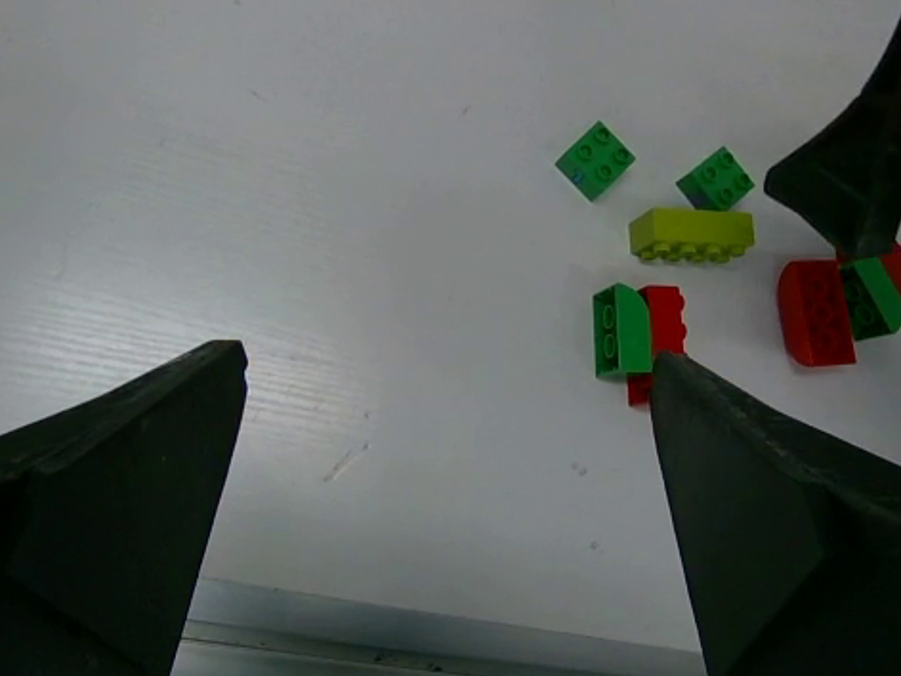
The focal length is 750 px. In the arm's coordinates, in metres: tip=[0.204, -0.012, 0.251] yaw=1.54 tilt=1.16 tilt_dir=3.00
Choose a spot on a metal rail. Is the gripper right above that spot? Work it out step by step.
Metal rail: pixel (436, 655)
Spot straight below the gripper: (338, 435)
Error right in the picture ~ 0.054 m
Error up in the picture ~ -0.105 m
Picture right, in the arm's axes = (cos(yaw), sin(yaw)) = (cos(1.54), sin(1.54)) = (0.031, 1.000)
Picture up, in the arm's axes = (-sin(yaw), cos(yaw)) = (-1.000, 0.031)
Move = error right * picture right + error up * picture up = 0.054 * (0.031, 1.000) + (-0.105) * (-1.000, 0.031) = (0.107, 0.051) m
Target = tip + move = (0.204, -0.012) + (0.107, 0.051) = (0.311, 0.039) m
Distance to move = sqrt(0.107**2 + 0.051**2) = 0.119 m
Lined up (within 0.02 m)? 0.119 >= 0.02, so no
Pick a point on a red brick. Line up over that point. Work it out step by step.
Red brick: pixel (814, 316)
Spot straight below the gripper: (338, 435)
Error right in the picture ~ 0.269 m
Error up in the picture ~ 0.073 m
Picture right, in the arm's axes = (cos(yaw), sin(yaw)) = (cos(1.54), sin(1.54)) = (0.031, 1.000)
Picture up, in the arm's axes = (-sin(yaw), cos(yaw)) = (-1.000, 0.031)
Move = error right * picture right + error up * picture up = 0.269 * (0.031, 1.000) + 0.073 * (-1.000, 0.031) = (-0.065, 0.271) m
Target = tip + move = (0.204, -0.012) + (-0.065, 0.271) = (0.139, 0.259) m
Distance to move = sqrt((-0.065)**2 + 0.271**2) = 0.279 m
Lined up before moving (within 0.02 m)? 0.279 >= 0.02, so no
